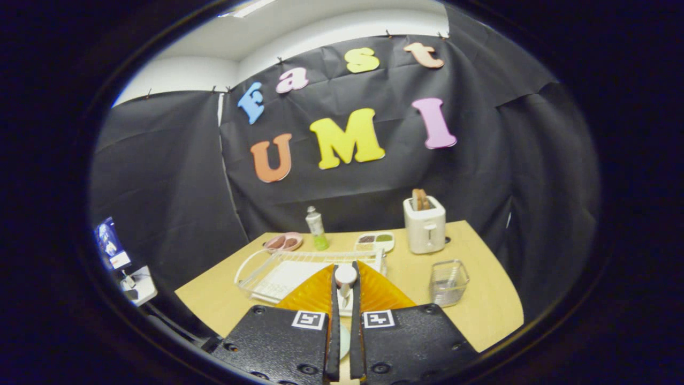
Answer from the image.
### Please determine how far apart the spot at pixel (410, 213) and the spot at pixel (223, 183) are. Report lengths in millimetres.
approximately 1193 millimetres

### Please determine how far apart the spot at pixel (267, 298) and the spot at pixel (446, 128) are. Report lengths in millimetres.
approximately 1049 millimetres

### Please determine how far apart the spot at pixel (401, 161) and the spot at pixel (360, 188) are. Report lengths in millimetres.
approximately 251 millimetres

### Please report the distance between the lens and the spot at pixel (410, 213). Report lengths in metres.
approximately 0.550 metres

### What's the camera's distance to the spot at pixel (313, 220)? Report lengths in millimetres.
approximately 658 millimetres

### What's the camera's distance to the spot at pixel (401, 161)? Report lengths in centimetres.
approximately 78.1 centimetres

